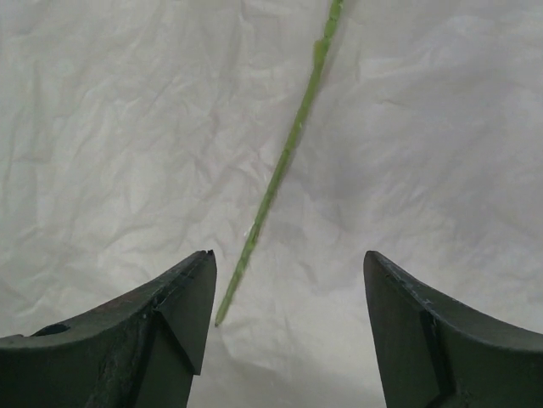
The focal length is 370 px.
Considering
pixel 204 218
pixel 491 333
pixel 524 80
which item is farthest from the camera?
pixel 204 218

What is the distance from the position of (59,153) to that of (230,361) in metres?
0.178

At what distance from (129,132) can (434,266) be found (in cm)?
20.7

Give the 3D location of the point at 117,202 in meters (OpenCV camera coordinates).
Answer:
(-0.101, -0.001, 0.248)

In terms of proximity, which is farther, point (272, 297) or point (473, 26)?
point (272, 297)

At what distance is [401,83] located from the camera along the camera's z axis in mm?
201

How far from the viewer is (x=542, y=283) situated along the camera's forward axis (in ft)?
0.625

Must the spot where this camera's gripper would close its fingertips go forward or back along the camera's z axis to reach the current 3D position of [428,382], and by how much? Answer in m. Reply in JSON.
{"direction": "back", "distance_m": 0.074}

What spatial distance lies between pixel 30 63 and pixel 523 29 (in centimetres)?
29.3

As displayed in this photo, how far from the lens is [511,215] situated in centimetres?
19.4

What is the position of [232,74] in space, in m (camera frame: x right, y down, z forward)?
(-0.023, -0.077, 0.219)

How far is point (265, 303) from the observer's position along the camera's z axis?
9.44 inches

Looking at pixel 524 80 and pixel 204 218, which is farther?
pixel 204 218

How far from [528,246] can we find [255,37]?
0.636 feet

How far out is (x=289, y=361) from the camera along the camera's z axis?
0.793ft

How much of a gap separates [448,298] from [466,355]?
3.6 cm

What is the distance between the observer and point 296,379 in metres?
0.240

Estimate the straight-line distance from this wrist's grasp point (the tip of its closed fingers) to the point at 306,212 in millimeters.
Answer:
78

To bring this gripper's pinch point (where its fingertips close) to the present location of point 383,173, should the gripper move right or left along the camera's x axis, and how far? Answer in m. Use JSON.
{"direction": "right", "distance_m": 0.059}

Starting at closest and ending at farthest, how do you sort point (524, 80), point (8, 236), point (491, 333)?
point (491, 333)
point (524, 80)
point (8, 236)

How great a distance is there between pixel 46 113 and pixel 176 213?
0.107 metres

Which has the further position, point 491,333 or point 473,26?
point 473,26

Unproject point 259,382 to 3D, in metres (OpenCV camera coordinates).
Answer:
(-0.008, 0.119, 0.243)

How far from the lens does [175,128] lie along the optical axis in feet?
0.761

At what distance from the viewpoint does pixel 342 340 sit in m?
0.233

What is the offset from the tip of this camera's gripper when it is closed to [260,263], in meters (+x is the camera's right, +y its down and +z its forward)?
(-0.013, 0.016, 0.087)

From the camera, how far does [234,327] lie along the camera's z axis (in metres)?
0.247
